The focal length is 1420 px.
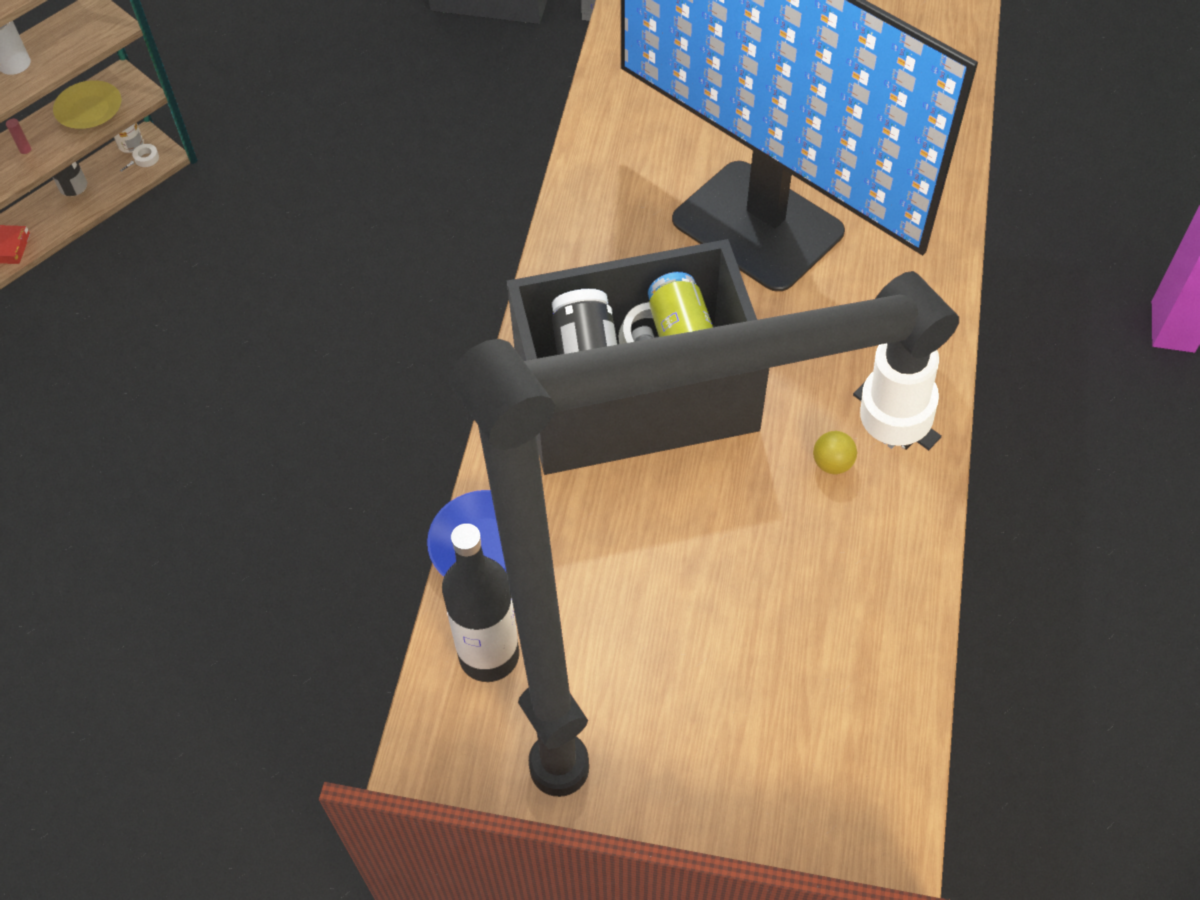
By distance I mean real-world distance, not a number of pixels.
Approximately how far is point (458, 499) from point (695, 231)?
0.568 meters

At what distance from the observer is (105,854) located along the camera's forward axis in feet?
8.222

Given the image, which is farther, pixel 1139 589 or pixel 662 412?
pixel 1139 589

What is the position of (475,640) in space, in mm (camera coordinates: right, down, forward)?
(-143, 219, 1636)

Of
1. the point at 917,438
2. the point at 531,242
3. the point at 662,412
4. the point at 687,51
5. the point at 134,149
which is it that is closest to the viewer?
the point at 917,438

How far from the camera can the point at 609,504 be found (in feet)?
6.134

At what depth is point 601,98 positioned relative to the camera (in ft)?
7.450

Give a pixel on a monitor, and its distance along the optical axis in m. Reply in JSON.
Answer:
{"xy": [805, 119], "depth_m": 1.879}

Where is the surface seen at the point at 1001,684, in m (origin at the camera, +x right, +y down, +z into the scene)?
(0.749, 0.438, 2.650)

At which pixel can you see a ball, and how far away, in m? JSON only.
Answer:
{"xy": [835, 452], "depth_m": 1.845}

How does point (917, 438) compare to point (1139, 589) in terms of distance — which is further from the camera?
point (1139, 589)

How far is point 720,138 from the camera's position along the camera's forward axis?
7.283ft

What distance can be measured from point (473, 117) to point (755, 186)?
1.548 meters

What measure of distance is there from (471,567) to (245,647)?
1324 mm

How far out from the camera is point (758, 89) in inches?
75.05

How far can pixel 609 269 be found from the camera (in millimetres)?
1864

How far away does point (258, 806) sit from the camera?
2.548 meters

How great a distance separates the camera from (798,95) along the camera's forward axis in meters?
1.858

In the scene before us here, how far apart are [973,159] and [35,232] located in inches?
85.01
